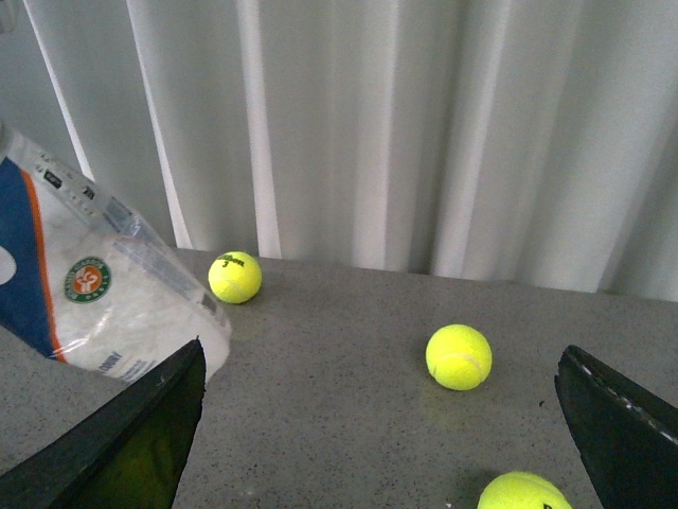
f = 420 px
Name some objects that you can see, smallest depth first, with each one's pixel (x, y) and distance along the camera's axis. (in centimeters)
- yellow tennis ball: [458, 356]; 42.1 cm
- white curtain: [533, 142]; 53.5 cm
- yellow tennis ball: [234, 277]; 54.8 cm

